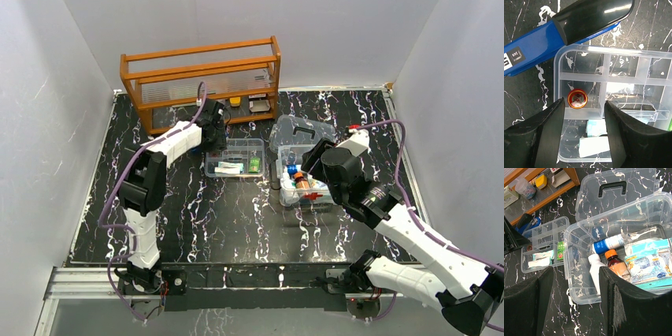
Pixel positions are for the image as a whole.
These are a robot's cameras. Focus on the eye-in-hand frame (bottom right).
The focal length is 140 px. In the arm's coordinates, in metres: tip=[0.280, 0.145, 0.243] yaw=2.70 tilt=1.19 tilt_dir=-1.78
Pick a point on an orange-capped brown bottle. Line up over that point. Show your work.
Orange-capped brown bottle: pixel (614, 264)
Where the gripper would land: (622, 279)
Gap right in the picture ≈ -0.006 m
Gap up in the picture ≈ 0.034 m
Picture right, in the arm's axes = (cos(yaw), sin(yaw)) = (cos(2.70), sin(2.70)) = (-0.904, 0.427)
Picture up, in the arm's axes = (-sin(yaw), cos(yaw)) = (-0.427, -0.904)
Move = gap right × picture right + gap up × picture up = -0.006 × (-0.904, 0.427) + 0.034 × (-0.427, -0.904) = (-0.009, -0.033) m
New position = tip + move = (0.280, 0.145) + (-0.009, -0.033) = (0.271, 0.112) m
Distance to move = √((-0.009)² + (-0.033)²) = 0.034 m
Lined up already (within 0.02 m)? 0.034 ≥ 0.02, so no
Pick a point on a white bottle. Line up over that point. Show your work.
White bottle: pixel (595, 269)
Where the gripper would land: (622, 279)
Gap right in the picture ≈ -0.054 m
Gap up in the picture ≈ 0.024 m
Picture right, in the arm's axes = (cos(yaw), sin(yaw)) = (cos(2.70), sin(2.70)) = (-0.904, 0.427)
Picture up, in the arm's axes = (-sin(yaw), cos(yaw)) = (-0.427, -0.904)
Move = gap right × picture right + gap up × picture up = -0.054 × (-0.904, 0.427) + 0.024 × (-0.427, -0.904) = (0.039, -0.045) m
New position = tip + move = (0.280, 0.145) + (0.039, -0.045) = (0.319, 0.100) m
Distance to move = √(0.039² + (-0.045)²) = 0.060 m
Lined up already (within 0.02 m)? 0.060 ≥ 0.02, so no
